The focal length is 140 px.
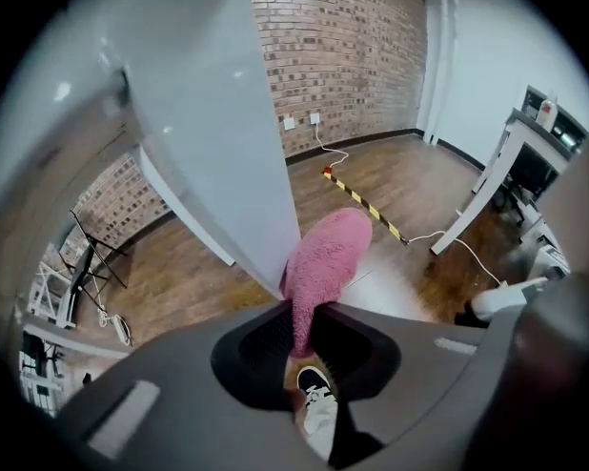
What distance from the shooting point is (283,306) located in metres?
0.09

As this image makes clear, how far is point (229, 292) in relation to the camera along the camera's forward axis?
68.3 centimetres

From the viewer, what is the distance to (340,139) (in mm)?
1341

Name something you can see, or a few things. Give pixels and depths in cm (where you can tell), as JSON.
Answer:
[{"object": "cloth", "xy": [324, 258], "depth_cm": 11.0}, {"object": "leg", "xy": [188, 215]}]

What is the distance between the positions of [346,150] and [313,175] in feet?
2.04

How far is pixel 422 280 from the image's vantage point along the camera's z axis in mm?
549

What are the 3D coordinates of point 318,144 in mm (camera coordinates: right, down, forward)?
(239, -909, 1285)

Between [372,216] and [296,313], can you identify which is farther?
[372,216]

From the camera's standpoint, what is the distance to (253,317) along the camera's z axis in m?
0.07

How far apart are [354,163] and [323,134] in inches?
16.59

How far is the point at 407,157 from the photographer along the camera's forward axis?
1.18 metres

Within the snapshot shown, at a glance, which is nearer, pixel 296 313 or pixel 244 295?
pixel 296 313

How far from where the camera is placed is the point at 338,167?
1.18 meters

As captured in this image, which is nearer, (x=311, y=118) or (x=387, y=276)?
(x=387, y=276)

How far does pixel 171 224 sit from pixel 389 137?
275.2cm

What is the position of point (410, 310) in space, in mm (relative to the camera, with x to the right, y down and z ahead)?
(509, 336, 496)

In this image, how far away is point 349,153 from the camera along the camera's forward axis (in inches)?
51.73

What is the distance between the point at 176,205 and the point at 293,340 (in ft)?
1.77
